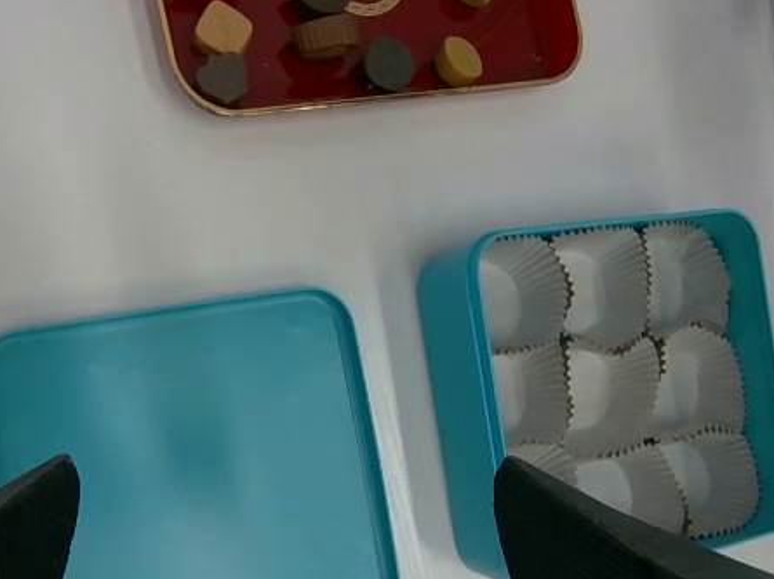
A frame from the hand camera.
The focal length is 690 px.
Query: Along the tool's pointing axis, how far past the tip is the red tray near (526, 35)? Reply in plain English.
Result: 335 millimeters in the pointing direction.
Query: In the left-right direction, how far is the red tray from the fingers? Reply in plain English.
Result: Looks like 139 millimeters to the right.
